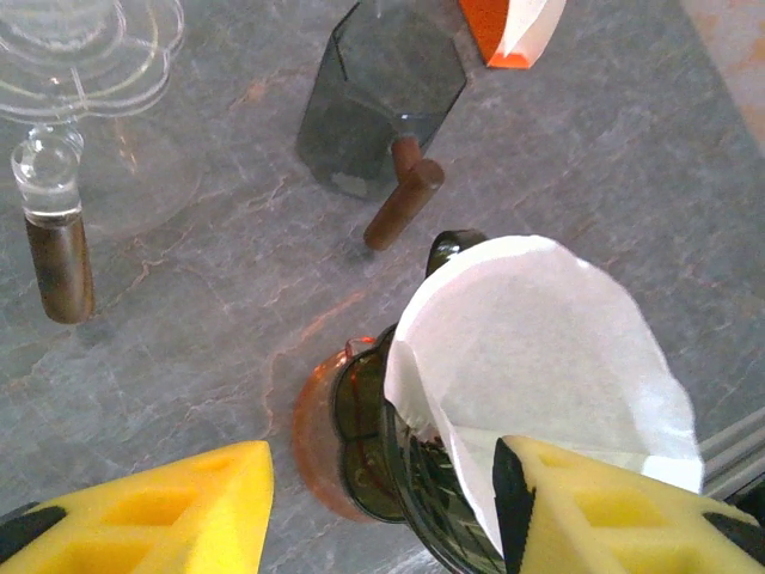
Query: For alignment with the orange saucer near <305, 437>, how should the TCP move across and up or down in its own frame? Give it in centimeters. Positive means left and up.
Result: (4.6, -13.1)
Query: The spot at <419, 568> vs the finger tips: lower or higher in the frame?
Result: lower
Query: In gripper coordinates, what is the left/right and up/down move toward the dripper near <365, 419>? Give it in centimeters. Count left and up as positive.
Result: (0.8, -6.7)
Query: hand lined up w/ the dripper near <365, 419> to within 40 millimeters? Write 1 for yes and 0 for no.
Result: 0
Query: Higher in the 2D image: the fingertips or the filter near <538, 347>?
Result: the filter near <538, 347>
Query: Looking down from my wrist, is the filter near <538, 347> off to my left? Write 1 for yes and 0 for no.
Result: 0
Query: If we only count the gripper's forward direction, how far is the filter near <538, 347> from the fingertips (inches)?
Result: 3.1
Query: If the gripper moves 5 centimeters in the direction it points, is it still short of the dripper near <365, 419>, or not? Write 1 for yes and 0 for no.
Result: 1
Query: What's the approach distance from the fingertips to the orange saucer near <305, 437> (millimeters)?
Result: 145
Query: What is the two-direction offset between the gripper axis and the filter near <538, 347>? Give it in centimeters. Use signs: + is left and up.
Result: (-5.8, -2.4)
